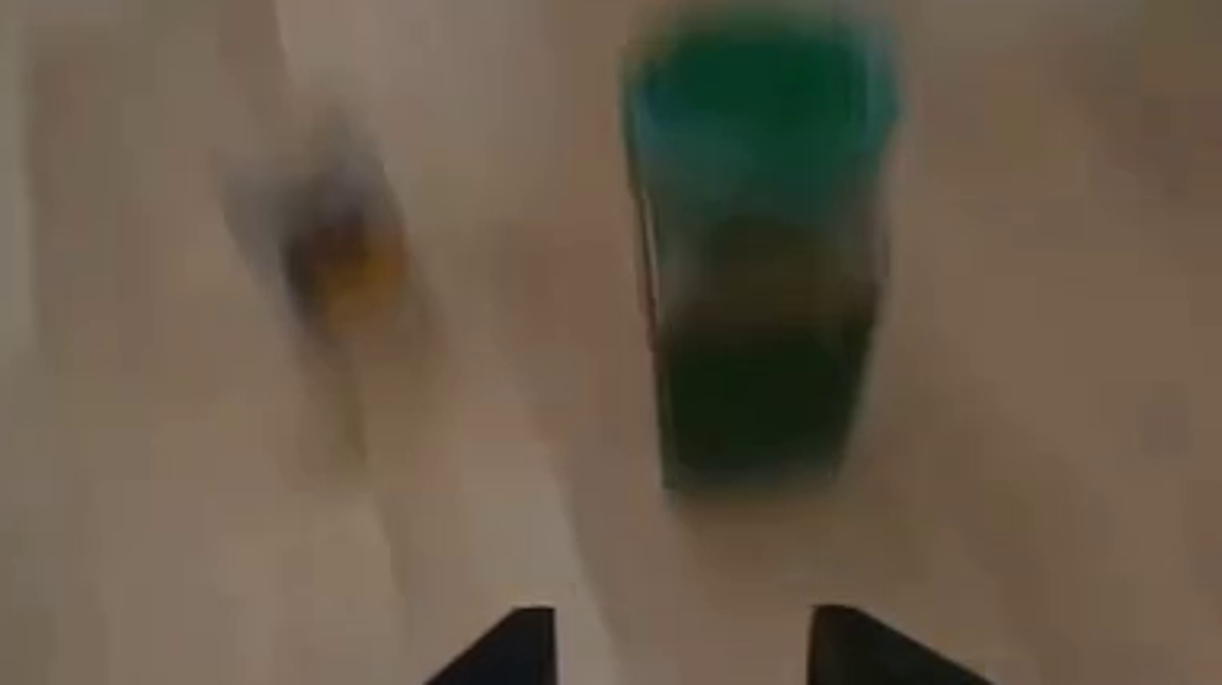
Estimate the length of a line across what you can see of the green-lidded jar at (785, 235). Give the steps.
Physical size ≈ 4.3 cm
Opposite edges: (645, 249), (881, 227)
Apparent size = √((881 − 645)² + (249 − 227)²) = 237 px
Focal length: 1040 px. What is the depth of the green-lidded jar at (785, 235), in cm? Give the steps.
Depth = focal length × physical size / apparent size = 1040 × 4.3 / 237 = 18.9 cm
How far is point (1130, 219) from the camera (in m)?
0.277
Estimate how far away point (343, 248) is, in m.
0.252
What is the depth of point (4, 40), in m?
0.360
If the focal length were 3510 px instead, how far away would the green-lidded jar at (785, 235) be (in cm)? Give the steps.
Depth = focal length × physical size / apparent size = 3510 × 4.3 / 237 = 63.7 cm
